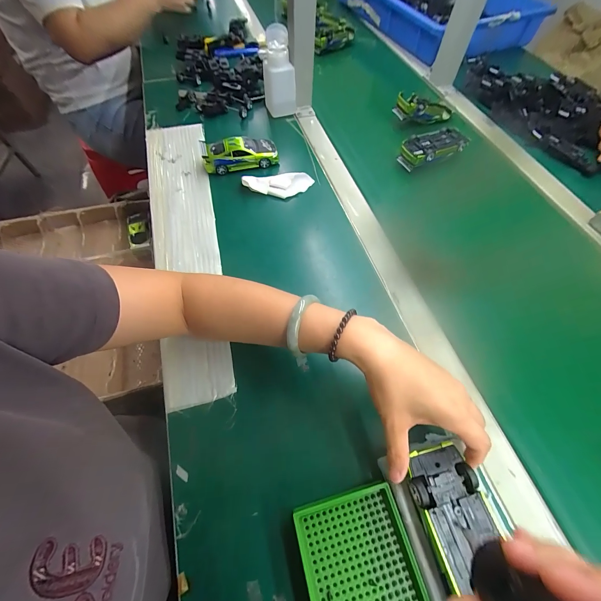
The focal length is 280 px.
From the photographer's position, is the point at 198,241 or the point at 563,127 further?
the point at 563,127

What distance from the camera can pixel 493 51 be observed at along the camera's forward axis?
689mm

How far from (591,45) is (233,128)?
1.46 metres

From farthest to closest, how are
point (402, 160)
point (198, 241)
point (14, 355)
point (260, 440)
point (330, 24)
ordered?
point (330, 24), point (402, 160), point (198, 241), point (260, 440), point (14, 355)

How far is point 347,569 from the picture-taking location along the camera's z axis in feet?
0.78

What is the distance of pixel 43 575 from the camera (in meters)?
0.15

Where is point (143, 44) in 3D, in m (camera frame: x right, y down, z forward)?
(-0.443, -0.724, 0.789)

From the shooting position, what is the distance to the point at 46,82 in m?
0.84

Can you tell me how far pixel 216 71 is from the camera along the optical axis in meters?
0.65

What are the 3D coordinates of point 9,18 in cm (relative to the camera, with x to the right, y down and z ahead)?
(-74.9, -72.5, 71.8)

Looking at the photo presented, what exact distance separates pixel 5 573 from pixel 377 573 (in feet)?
0.83

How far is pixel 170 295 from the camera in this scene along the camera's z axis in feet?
0.91

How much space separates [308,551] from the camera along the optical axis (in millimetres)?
243

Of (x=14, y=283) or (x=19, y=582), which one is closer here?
(x=19, y=582)

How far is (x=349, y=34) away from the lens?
713 mm

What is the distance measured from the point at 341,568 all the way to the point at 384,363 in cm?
17.9

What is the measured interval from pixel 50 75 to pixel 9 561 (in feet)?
3.95

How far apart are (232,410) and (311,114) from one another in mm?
576

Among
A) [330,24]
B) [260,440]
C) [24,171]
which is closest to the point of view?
[260,440]

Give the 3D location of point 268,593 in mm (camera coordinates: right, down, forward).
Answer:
(-27, 250, 239)

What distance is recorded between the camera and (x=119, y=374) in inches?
20.76

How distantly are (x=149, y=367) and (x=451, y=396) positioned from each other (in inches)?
20.12

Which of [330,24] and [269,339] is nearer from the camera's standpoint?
[269,339]
